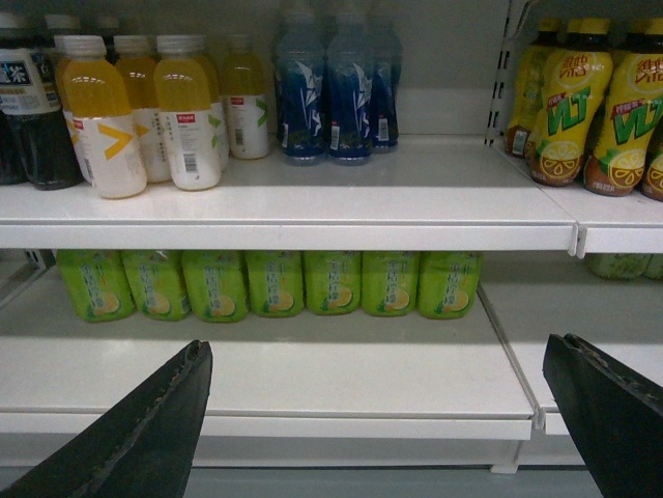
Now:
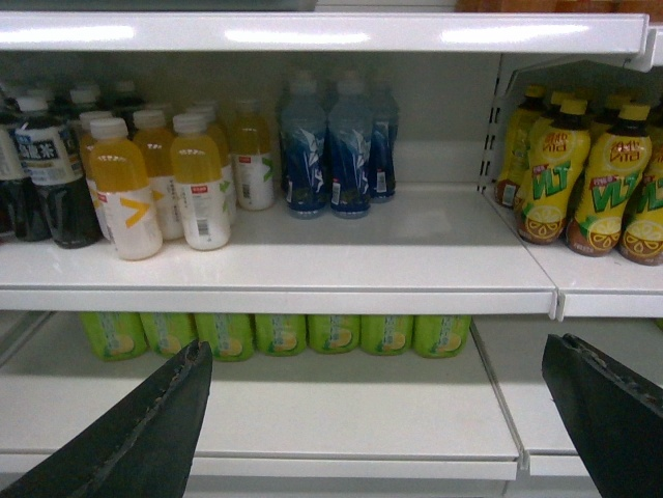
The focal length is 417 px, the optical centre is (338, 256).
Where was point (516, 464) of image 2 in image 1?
[531, 422]
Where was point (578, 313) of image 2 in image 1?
[600, 249]
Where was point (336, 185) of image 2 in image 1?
[335, 128]
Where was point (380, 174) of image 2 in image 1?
[382, 121]
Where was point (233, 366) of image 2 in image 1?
[225, 327]
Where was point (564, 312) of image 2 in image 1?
[585, 248]
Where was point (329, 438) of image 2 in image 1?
[329, 397]
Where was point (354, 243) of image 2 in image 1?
[355, 185]
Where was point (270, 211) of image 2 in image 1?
[265, 160]
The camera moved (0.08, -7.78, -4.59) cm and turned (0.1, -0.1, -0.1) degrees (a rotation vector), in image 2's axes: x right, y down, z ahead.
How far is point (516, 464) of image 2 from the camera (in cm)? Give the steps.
In image 1: (531, 422)
Lens distortion: small
Corrected for the turn = (531, 422) rotated by (-0.1, 0.1, 0.1) degrees = (532, 423)
Disparity in y = 423 - 464 = -41 px
Pixels from centre = 423 - 256 = 167 px
Depth = (focal length * move down - pixels from centre * move ahead) / disparity = (417 * (-7.78) - 167 * (-4.59)) / (-41) = (-3244.26 - (-766.53)) / (-41) = -2477.73 / (-41) = 60.4 cm
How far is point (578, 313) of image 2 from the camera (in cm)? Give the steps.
In image 1: (600, 249)
Lens distortion: small
Corrected for the turn = (600, 249) rotated by (-0.1, 0.1, 0.1) degrees = (601, 250)
Disparity in y = 250 - 313 = -63 px
Pixels from centre = 250 - 256 = -6 px
Depth = (focal length * move down - pixels from centre * move ahead) / disparity = (417 * (-7.78) - (-6) * (-4.59)) / (-63) = (-3244.26 - 27.54) / (-63) = -3271.8 / (-63) = 51.9 cm
